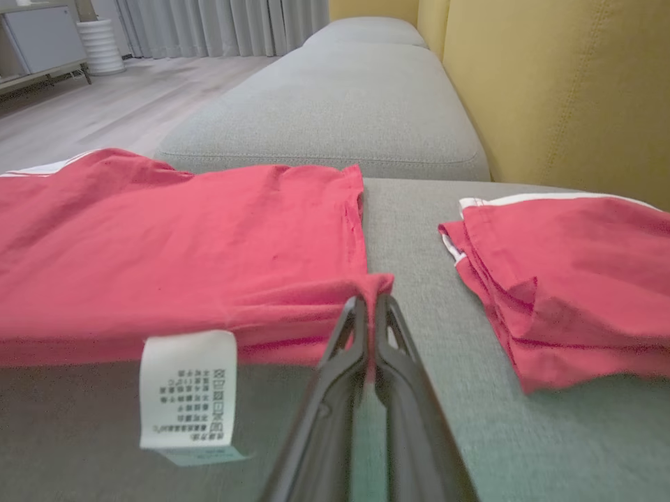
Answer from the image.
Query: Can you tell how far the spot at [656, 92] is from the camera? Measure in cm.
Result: ~36.8 cm
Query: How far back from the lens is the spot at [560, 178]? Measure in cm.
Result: ~45.7 cm
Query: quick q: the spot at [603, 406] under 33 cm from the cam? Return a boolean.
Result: true
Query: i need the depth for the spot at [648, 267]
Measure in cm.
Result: ~16.8 cm
